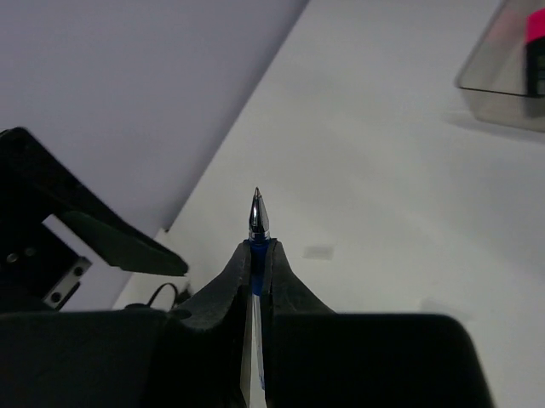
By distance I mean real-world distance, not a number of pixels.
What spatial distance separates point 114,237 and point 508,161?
12.97 inches

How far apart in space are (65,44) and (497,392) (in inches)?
25.61

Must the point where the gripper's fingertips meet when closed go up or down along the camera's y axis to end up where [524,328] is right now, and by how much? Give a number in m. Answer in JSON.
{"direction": "down", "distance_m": 0.075}

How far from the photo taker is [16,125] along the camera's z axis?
501 mm

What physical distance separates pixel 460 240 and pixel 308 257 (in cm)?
17.4

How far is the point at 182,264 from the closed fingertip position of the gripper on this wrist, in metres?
0.062

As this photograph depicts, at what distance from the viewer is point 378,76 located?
440mm

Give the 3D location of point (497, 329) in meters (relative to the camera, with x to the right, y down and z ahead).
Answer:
(0.180, 0.099, 0.268)

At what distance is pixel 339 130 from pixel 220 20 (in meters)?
0.305

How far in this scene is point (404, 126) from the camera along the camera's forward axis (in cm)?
39.0

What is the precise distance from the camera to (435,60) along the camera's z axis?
390 mm

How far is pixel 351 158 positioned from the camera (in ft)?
1.403

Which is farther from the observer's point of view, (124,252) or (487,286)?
(487,286)

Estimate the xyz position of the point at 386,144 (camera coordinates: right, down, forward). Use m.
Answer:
(0.133, -0.074, 0.399)

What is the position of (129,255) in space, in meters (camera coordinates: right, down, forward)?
(-0.085, 0.029, 0.197)

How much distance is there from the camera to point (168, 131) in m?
0.623

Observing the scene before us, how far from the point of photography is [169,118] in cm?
61.2

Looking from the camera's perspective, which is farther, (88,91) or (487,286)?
(88,91)

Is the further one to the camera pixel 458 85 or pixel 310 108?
pixel 310 108

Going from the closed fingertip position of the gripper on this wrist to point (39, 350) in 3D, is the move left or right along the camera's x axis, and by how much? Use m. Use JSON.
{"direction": "left", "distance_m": 0.017}

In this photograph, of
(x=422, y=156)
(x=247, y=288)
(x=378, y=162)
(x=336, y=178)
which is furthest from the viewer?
(x=336, y=178)

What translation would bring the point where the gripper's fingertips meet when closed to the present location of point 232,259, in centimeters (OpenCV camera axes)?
(-0.9, -0.1, -3.3)

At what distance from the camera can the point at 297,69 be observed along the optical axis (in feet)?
1.867

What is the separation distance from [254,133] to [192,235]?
21.8 cm

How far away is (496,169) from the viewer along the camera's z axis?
30.7 centimetres

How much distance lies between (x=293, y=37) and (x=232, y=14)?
115mm

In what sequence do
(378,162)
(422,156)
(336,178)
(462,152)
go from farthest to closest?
(336,178) → (378,162) → (422,156) → (462,152)
